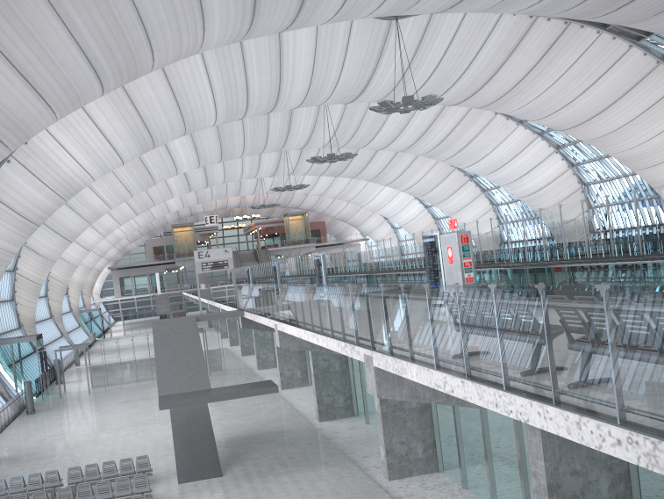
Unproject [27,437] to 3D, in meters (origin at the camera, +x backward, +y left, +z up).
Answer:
(-36.02, 14.17, -8.76)

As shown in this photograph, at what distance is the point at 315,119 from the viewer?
63174 mm

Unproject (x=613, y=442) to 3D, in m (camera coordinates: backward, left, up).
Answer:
(-5.88, -2.13, -1.46)

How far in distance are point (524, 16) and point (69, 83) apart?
2726cm

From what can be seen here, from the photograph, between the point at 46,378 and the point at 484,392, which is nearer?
the point at 484,392

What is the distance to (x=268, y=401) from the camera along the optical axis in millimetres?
38553

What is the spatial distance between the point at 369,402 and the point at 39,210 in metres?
24.3

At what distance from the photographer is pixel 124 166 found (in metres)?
59.8

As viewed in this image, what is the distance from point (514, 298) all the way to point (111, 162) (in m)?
41.4

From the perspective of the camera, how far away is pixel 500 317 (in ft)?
24.8

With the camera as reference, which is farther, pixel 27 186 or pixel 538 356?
pixel 27 186

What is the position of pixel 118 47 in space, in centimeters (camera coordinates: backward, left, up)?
(-2680, 733, 695)

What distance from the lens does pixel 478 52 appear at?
46.2 meters

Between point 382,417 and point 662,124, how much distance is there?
122ft

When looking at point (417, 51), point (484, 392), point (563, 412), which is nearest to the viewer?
point (563, 412)

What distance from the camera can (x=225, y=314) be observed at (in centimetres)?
3035

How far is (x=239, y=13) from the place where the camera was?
28.8m

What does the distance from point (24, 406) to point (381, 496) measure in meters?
32.0

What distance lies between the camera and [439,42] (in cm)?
4511

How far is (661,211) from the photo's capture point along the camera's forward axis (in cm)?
1478

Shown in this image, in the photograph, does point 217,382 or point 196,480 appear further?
point 217,382

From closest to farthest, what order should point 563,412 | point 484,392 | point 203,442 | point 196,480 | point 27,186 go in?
point 563,412
point 484,392
point 196,480
point 203,442
point 27,186

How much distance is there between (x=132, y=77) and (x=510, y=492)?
21038mm
